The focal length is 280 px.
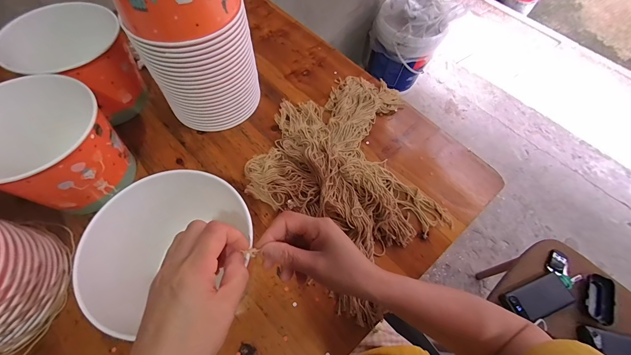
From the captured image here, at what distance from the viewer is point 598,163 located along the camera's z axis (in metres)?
1.302

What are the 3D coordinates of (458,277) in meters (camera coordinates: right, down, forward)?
(0.540, 0.377, 1.060)

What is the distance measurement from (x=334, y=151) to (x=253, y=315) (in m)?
0.266

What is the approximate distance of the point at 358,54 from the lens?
4.638ft

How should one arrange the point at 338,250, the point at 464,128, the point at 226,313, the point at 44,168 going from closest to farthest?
the point at 226,313, the point at 338,250, the point at 44,168, the point at 464,128

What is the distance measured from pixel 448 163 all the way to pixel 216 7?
0.424 m

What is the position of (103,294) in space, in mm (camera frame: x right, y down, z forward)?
(-201, 111, 267)

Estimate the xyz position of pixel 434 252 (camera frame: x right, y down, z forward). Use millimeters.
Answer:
(176, 111, 414)

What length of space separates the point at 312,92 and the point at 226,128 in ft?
0.598

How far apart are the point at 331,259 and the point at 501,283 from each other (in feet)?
2.024

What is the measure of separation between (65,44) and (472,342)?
2.379 ft

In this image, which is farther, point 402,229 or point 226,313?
point 402,229

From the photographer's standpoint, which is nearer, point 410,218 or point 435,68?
point 410,218

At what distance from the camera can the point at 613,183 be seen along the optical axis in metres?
1.267

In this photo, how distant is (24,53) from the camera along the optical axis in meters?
0.420

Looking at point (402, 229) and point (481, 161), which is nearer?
point (402, 229)

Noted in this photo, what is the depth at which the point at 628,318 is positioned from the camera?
618 mm

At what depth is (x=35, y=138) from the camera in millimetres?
374

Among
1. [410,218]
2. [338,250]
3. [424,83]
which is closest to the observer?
[338,250]

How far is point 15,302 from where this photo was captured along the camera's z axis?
1.037ft

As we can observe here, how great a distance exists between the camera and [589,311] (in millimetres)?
631

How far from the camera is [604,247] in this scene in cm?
112.5

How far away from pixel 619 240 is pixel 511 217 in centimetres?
42.3
